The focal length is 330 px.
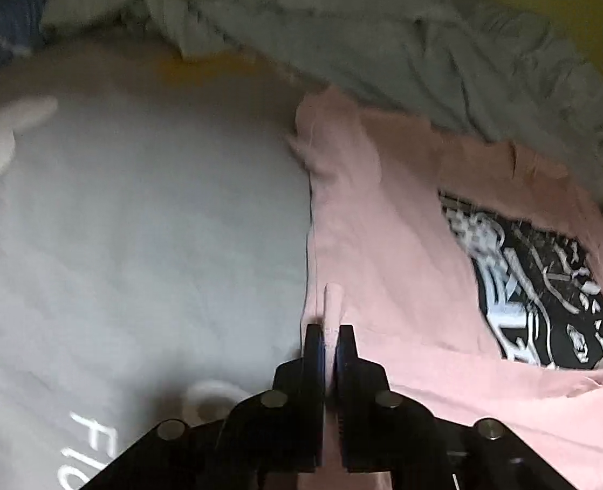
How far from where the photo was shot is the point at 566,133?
1.385 feet

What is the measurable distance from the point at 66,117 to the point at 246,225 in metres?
0.195

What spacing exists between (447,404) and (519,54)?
2.508 ft

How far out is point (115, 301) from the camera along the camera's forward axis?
0.455 ft

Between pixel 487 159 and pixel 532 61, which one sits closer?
pixel 487 159

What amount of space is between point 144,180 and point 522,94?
1.720ft

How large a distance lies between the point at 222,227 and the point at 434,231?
156 millimetres

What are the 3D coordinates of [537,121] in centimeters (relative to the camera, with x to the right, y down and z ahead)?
(35.7, -19.2, 38.7)

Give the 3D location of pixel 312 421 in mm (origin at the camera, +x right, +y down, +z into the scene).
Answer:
(2, 43, 72)

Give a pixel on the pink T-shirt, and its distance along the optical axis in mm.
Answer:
(401, 255), 206 mm

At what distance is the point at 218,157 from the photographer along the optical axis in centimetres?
23.1

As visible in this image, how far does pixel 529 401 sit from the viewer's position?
0.154 metres

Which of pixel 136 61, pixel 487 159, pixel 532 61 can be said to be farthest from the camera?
pixel 532 61

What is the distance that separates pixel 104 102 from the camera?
240 mm

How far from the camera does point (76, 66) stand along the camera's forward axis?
0.901 feet

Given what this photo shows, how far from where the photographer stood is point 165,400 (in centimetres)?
11.8

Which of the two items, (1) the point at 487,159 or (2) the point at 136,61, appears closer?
(2) the point at 136,61

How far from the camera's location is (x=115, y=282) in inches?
5.70

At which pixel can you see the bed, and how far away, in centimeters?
[109, 233], 16.1 centimeters
